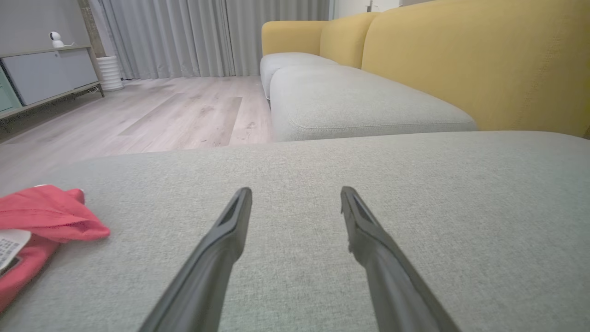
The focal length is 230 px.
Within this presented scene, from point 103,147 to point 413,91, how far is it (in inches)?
61.95

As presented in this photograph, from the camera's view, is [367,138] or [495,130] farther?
[495,130]

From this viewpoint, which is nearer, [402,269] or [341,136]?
[402,269]

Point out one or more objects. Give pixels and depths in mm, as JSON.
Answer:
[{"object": "red garment", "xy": [46, 217], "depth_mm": 173}, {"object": "wooden floor", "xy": [162, 111], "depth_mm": 1822}, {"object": "grey cabinet", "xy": [46, 74], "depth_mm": 1611}]

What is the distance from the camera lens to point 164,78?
322.6 cm

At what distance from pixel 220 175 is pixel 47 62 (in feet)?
7.942

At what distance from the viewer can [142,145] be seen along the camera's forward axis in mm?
1259

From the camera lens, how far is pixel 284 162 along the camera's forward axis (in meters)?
0.308

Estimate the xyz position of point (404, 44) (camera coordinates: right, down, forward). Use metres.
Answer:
(0.503, -0.612, 1.025)

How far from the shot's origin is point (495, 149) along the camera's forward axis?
13.36 inches

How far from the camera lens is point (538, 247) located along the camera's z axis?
0.581 feet

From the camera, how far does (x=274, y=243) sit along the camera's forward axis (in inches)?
7.35

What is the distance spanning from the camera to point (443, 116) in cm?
60.7

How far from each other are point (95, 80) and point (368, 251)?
3.069 m

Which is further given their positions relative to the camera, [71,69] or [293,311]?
[71,69]

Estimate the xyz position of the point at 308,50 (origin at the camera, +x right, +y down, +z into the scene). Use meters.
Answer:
(0.148, -1.399, 2.502)

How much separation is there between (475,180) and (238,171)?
283 millimetres

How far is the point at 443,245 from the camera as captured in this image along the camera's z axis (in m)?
0.181
